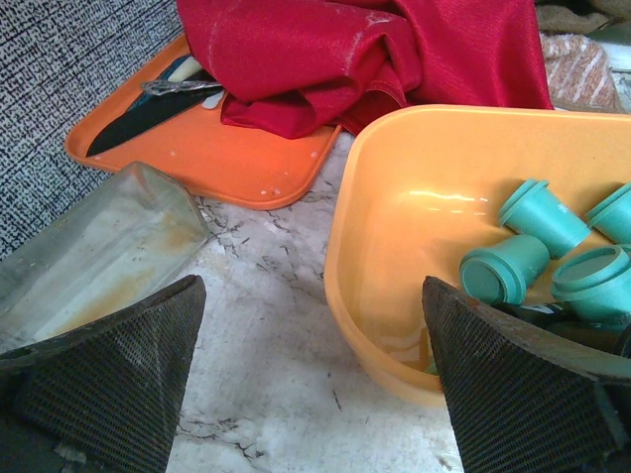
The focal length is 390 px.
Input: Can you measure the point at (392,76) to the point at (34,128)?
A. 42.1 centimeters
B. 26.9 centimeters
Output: B.
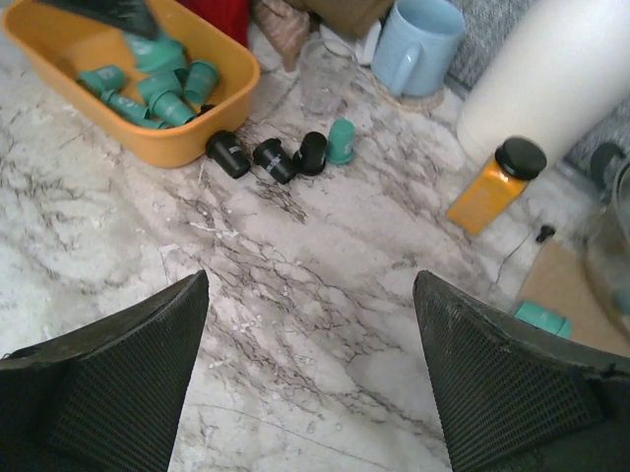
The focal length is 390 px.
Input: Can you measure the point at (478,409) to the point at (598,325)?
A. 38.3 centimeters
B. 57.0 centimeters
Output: A.
